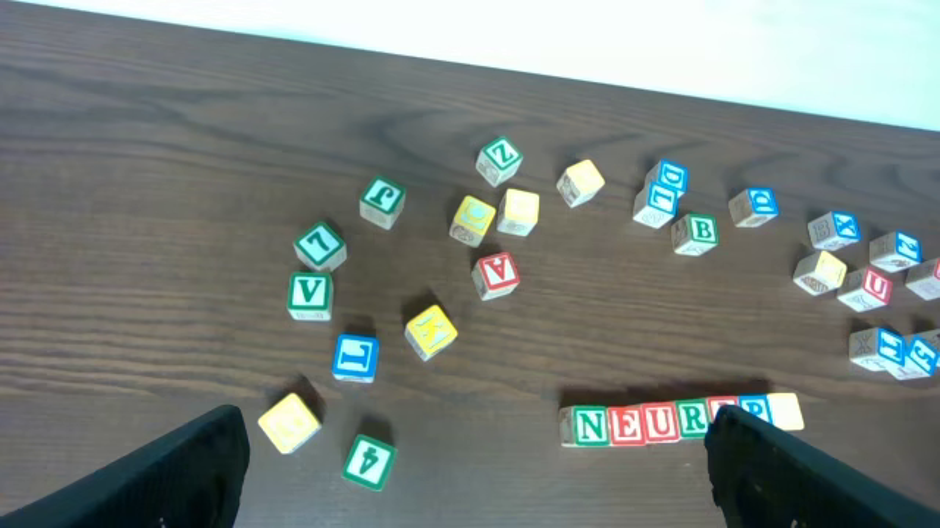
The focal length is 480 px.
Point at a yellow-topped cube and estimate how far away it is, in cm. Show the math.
Position in the image: (288, 423)
Endpoints: (275, 406), (303, 442)
Apparent span = sqrt((303 - 275)^2 + (442 - 406)^2) = 46 px
Physical span: about 3.2 cm
Distance from the camera = focal length * physical span / apparent span = 480 * 3.2 / 46 = 33.4 cm
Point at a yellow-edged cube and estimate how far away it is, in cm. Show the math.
Position in the image: (475, 214)
Endpoints: (461, 241), (481, 201)
Apparent span = sqrt((481 - 461)^2 + (241 - 201)^2) = 45 px
Physical span: about 4.0 cm
Distance from the camera = focal length * physical span / apparent span = 480 * 4.0 / 45 = 42.7 cm
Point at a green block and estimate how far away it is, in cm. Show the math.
Position in the image: (691, 408)
Endpoints: (691, 401), (695, 437)
Apparent span = sqrt((695 - 691)^2 + (437 - 401)^2) = 36 px
Physical span: about 2.9 cm
Distance from the camera = focal length * physical span / apparent span = 480 * 2.9 / 36 = 38.7 cm
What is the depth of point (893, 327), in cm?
49.9
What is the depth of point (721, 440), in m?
0.092
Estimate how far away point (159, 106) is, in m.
0.430
